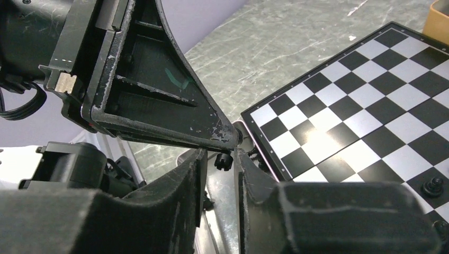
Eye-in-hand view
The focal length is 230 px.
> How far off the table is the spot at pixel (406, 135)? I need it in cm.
1.7
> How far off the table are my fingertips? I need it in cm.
17.5
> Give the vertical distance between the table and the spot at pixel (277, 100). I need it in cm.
1.6
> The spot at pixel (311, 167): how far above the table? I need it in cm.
1.6
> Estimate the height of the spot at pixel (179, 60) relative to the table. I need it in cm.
22.3
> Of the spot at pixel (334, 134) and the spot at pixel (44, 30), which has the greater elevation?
spot at pixel (44, 30)
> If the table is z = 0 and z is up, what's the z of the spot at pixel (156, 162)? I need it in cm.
0.0
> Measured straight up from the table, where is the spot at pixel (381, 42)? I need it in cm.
1.7
